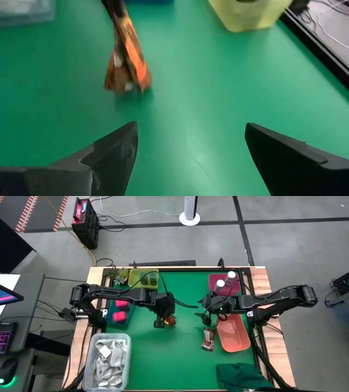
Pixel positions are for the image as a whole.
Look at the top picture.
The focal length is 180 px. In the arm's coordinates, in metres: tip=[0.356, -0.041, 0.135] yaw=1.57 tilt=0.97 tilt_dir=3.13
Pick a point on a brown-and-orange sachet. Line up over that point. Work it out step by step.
Brown-and-orange sachet: at (125, 71)
Where the gripper would land: (182, 176)
Offset right in the picture ≈ -0.079 m
Offset up in the picture ≈ 0.118 m
Picture right, in the arm's axes = (cos(yaw), sin(yaw)) = (cos(1.57), sin(1.57)) = (0.001, 1.000)
Picture up, in the arm's axes = (-sin(yaw), cos(yaw)) = (-1.000, 0.001)
Move = offset right · picture right + offset up · picture up = -0.079 · (0.001, 1.000) + 0.118 · (-1.000, 0.001) = (-0.118, -0.079) m
Target = tip + move = (0.356, -0.041) + (-0.118, -0.079) = (0.238, -0.120) m
Length of the move = √((-0.118)² + (-0.079)²) = 0.142 m
Lined up before the move (within 0.02 m)? 0.142 ≥ 0.02, so no
